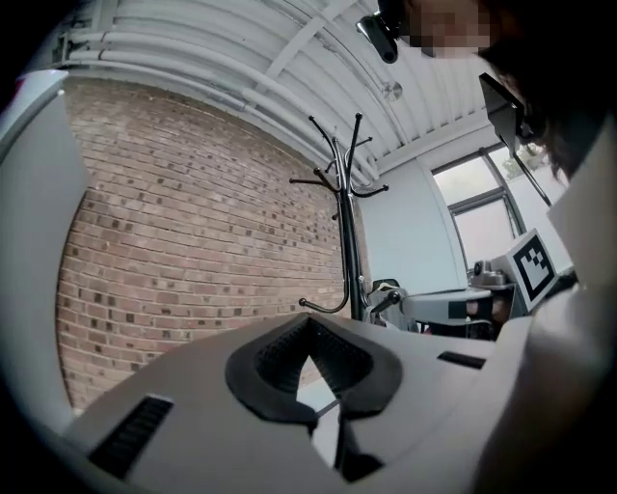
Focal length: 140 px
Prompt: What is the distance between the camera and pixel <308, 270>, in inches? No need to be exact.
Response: 45

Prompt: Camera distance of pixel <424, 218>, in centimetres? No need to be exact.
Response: 153

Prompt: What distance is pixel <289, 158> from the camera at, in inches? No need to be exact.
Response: 52

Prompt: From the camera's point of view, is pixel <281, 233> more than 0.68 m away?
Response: yes

